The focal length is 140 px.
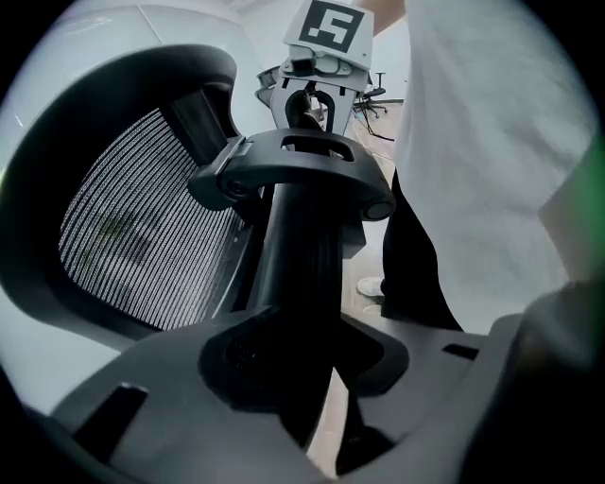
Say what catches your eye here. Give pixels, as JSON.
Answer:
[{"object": "mesh backrest", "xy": [143, 235]}]

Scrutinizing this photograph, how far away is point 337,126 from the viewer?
0.147 meters
